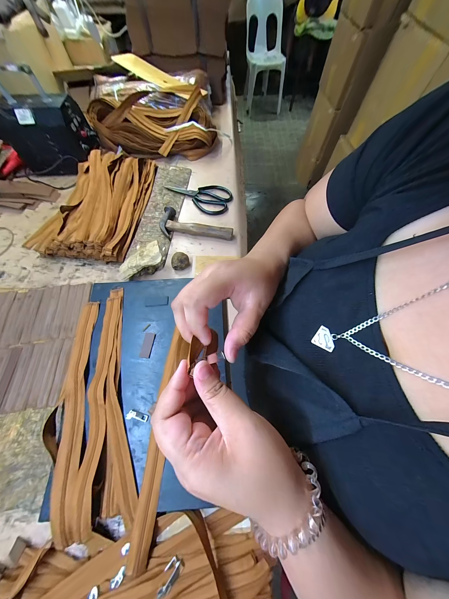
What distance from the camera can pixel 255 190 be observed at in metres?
1.68

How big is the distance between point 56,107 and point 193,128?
353 millimetres

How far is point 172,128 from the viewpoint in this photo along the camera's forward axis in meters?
0.62

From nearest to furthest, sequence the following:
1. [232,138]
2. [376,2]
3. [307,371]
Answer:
[307,371] → [232,138] → [376,2]

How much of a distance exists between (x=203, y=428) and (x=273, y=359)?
0.09 metres

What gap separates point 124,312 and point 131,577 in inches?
15.63

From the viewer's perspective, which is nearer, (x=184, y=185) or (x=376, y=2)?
(x=184, y=185)

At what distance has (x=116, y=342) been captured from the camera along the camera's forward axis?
1.263 ft

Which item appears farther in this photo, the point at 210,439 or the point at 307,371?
the point at 307,371

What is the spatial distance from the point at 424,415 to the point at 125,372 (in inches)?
16.14

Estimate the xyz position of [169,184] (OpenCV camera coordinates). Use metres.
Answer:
(-0.172, -0.360, 0.600)

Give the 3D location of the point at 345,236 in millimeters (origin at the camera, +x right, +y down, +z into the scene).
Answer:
(127, -66, 202)

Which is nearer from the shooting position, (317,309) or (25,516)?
(317,309)

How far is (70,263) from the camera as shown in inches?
19.35

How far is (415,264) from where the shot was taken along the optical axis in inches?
6.09

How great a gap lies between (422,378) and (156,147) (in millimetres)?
828

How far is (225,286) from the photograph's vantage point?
0.572 feet

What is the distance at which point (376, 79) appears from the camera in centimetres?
101.4

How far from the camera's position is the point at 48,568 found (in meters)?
0.28

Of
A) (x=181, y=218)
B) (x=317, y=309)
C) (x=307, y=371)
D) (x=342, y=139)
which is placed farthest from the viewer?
(x=342, y=139)

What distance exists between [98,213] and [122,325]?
326 mm

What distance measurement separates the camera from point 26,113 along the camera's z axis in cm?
49.2

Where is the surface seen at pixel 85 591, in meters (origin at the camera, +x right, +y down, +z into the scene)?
(-0.189, 0.398, 0.262)
